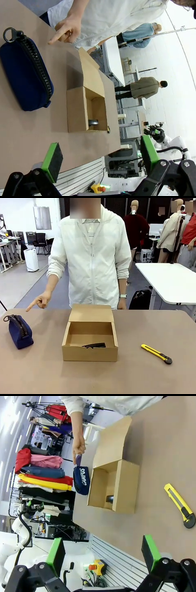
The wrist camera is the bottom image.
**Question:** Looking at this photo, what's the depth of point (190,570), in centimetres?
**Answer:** 8 centimetres

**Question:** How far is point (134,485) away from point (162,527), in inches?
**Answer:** 7 inches

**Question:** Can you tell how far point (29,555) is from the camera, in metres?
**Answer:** 1.06 metres

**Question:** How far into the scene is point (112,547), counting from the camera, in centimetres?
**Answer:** 82 centimetres

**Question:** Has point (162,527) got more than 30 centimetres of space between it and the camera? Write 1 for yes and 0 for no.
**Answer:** 1

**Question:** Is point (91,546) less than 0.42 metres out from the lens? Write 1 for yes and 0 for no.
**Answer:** 0

